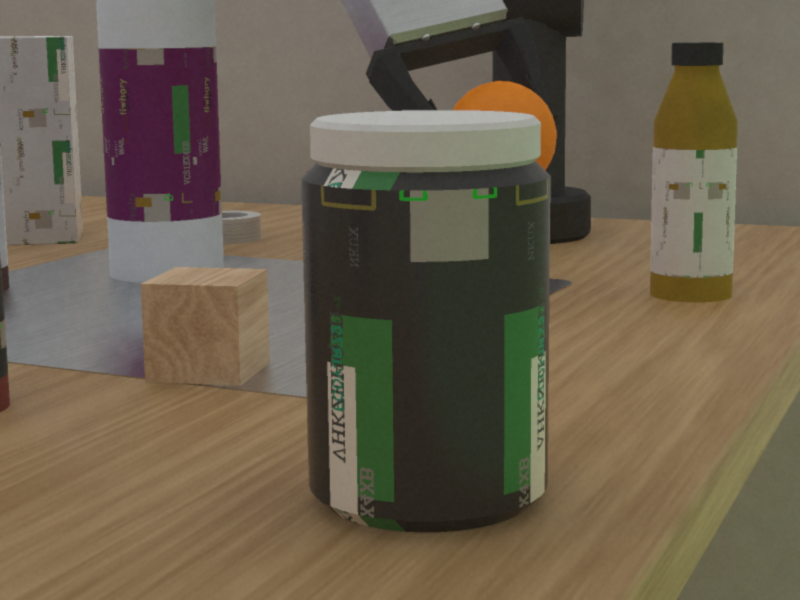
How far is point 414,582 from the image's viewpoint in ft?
1.437

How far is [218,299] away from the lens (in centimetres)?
66.7

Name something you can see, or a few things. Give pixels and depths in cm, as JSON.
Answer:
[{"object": "jar", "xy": [427, 317], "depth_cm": 46.0}, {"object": "bottle", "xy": [694, 180], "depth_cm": 84.6}]

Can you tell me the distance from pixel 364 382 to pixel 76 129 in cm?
74.1

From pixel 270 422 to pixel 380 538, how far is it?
149 mm

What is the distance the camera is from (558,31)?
1.079 meters

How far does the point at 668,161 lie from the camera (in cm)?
85.2

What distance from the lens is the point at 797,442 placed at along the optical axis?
1227 mm

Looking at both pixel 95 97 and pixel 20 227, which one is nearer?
pixel 20 227

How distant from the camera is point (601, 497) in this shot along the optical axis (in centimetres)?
51.3

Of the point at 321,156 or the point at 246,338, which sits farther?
the point at 246,338

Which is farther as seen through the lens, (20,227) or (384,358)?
(20,227)

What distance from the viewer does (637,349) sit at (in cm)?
74.0

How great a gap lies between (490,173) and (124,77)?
511 mm

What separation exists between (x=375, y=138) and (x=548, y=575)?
0.146 meters

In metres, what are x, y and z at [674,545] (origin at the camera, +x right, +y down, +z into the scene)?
(0.092, 0.082, 0.483)

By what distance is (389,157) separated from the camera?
0.456m

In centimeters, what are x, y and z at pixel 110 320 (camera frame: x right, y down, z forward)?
(-16.5, 1.2, 82.4)
